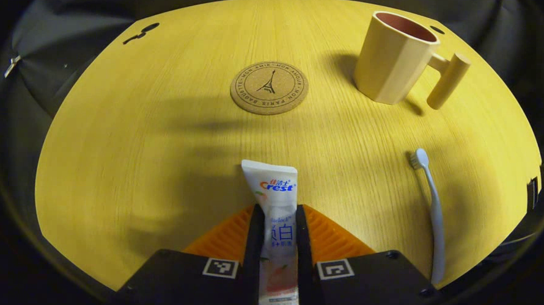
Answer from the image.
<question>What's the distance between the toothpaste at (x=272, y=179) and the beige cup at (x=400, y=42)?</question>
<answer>Around 17.6 centimeters</answer>
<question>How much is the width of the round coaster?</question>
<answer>Around 9.3 centimeters</answer>
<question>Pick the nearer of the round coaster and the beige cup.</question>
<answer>The beige cup</answer>
